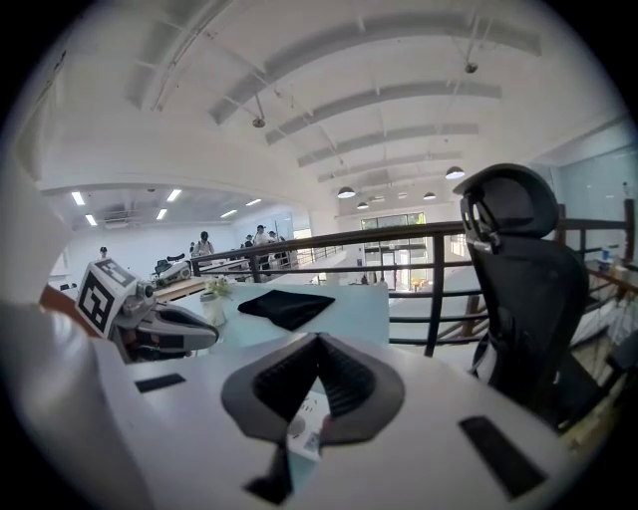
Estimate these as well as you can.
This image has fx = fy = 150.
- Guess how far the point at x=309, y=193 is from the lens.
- 524 cm.
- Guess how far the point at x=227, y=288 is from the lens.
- 84 cm.
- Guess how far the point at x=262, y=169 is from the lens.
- 351 cm.
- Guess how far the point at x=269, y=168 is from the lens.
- 370 cm.
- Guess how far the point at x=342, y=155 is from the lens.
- 406 cm.
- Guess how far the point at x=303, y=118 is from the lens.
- 256 cm.
